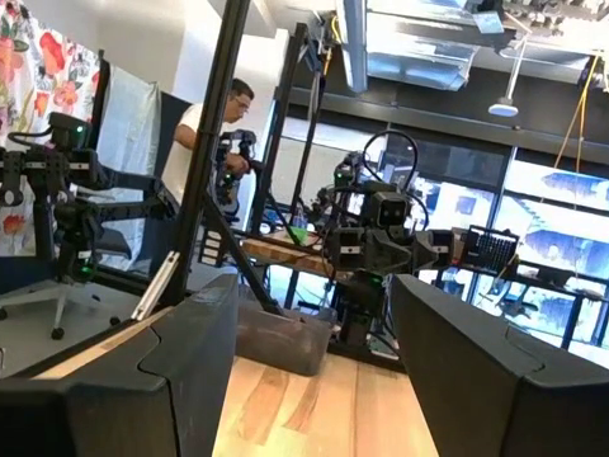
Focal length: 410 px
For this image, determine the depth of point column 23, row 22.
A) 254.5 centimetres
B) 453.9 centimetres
A)
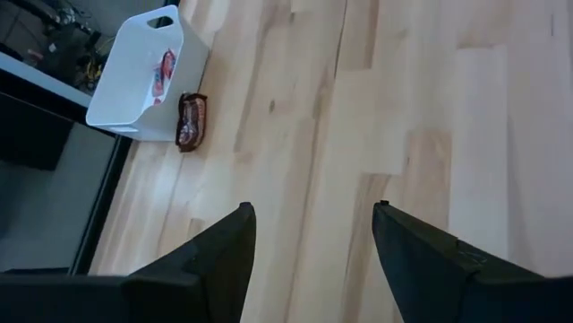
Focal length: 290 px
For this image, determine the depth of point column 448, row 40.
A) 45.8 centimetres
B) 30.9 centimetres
B)
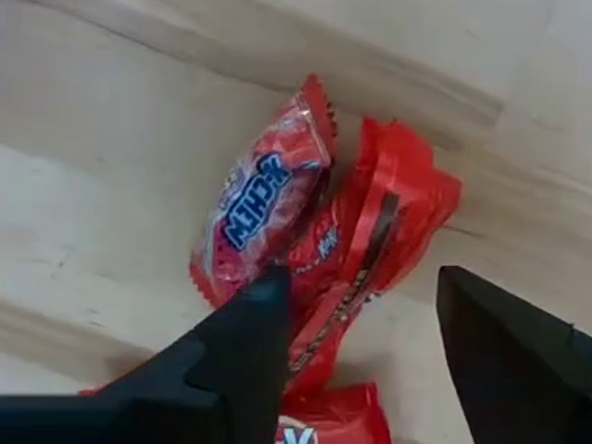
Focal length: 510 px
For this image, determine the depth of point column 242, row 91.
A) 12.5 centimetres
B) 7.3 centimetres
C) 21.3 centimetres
A)
